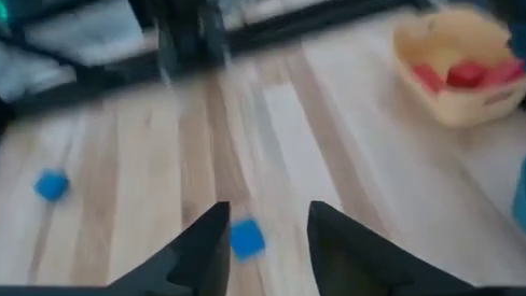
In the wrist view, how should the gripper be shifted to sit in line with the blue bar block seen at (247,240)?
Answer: 0.001 m to the left; 0.149 m down
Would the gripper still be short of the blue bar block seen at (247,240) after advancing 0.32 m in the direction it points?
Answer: no
